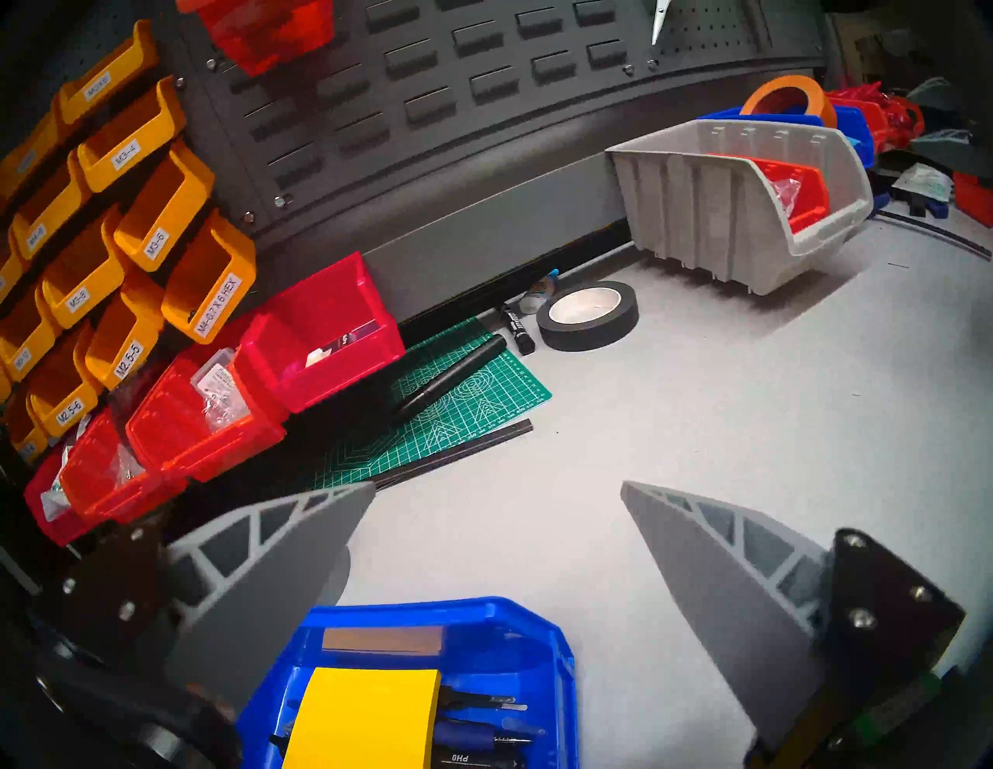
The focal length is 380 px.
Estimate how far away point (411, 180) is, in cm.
38.2
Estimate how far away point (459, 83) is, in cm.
34.8
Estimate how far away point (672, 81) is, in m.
0.41
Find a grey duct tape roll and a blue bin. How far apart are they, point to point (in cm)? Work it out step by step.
Grey duct tape roll: pixel (591, 316), depth ≈ 39.7 cm
Blue bin: pixel (498, 647), depth ≈ 15.5 cm
Gap across the image ≈ 21.4 cm
Depth gap = 39.7 - 15.5 = 24.2 cm
Total distance = √(gap across the image² + depth gap²) = √(21.4² + 24.2²) = 32.3 cm
